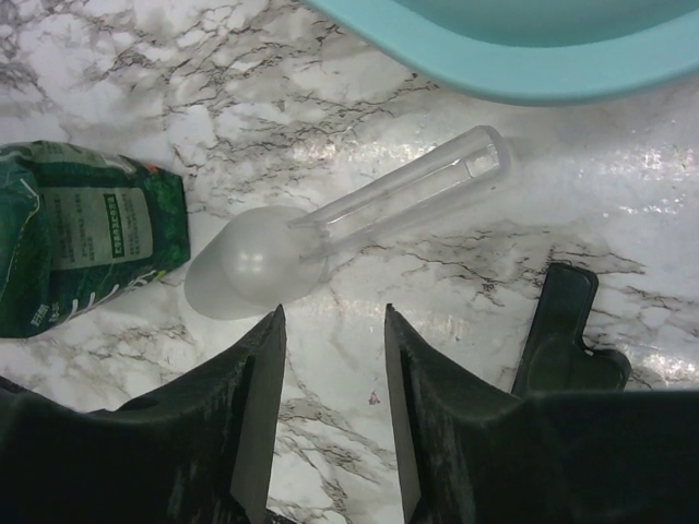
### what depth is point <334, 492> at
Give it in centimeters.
27.5 centimeters

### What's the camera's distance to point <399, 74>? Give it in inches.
8.8 inches

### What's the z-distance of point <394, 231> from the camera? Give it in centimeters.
23.4 centimeters

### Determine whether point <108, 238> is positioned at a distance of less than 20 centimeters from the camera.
no

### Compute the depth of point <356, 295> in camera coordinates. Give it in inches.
9.8 inches

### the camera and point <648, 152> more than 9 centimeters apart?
yes

